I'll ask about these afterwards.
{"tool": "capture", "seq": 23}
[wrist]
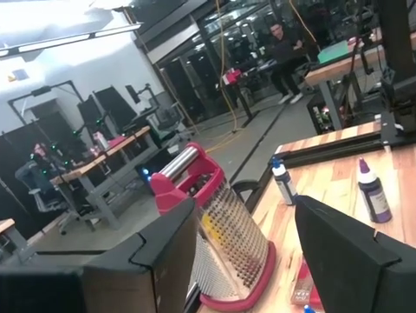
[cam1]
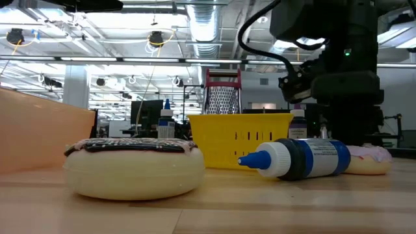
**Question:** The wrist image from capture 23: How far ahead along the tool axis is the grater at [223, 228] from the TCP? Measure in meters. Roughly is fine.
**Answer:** 0.27 m

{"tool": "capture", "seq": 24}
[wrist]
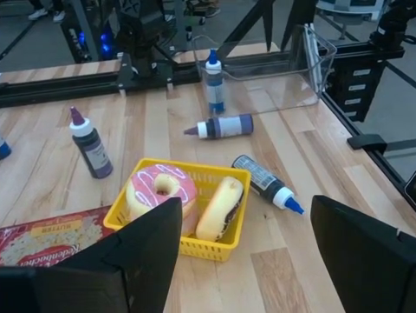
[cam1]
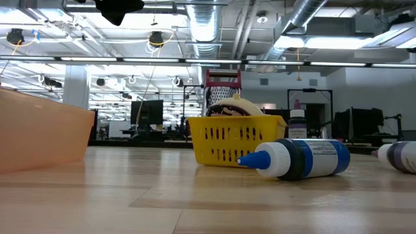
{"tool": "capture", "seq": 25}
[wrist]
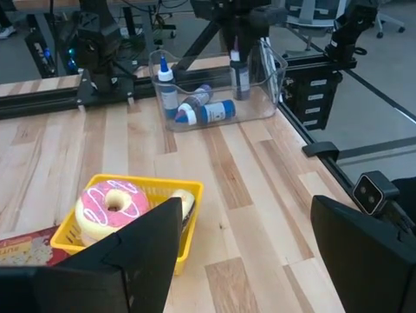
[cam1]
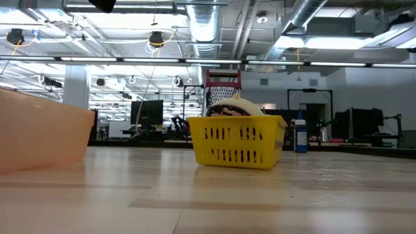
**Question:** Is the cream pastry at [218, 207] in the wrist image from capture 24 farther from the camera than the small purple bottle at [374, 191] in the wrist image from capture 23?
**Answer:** No

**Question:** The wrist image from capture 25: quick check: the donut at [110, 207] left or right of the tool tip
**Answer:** Left

